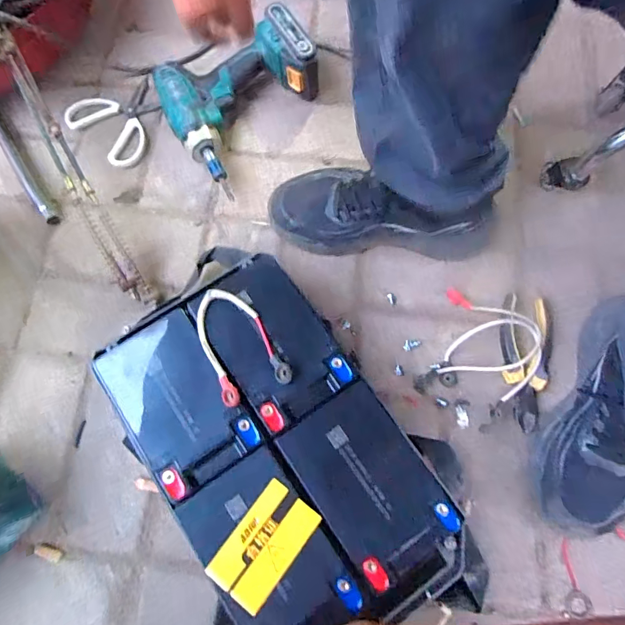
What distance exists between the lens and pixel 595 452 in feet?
1.34

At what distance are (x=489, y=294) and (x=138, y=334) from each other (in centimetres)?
40.1

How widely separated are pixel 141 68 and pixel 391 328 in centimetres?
50.9

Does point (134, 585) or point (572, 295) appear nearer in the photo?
point (134, 585)

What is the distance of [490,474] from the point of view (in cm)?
45.4

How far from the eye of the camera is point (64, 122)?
0.59 m

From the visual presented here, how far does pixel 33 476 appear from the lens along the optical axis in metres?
0.45

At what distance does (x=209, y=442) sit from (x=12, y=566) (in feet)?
0.85

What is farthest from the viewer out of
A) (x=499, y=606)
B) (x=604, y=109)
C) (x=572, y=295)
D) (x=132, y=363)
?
(x=604, y=109)

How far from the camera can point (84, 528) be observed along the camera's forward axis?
43.7 cm

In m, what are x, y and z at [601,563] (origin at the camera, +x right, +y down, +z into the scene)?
(0.309, 0.268, 0.453)

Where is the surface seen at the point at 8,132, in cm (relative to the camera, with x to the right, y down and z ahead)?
(-41.0, -24.2, 57.2)

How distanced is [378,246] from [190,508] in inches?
14.31

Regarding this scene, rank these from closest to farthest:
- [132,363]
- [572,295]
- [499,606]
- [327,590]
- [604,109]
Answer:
[327,590]
[132,363]
[499,606]
[572,295]
[604,109]

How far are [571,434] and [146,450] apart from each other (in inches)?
15.95

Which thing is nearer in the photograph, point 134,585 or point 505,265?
point 134,585

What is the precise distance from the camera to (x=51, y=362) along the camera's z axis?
0.49 meters

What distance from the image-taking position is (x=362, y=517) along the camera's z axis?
0.35m

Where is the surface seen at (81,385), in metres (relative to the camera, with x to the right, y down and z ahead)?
(-0.262, 0.083, 0.476)

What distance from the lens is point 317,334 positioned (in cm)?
40.1

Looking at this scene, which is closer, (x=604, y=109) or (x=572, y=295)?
(x=572, y=295)

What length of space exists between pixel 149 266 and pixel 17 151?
0.788ft

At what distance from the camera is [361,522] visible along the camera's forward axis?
34.7 centimetres
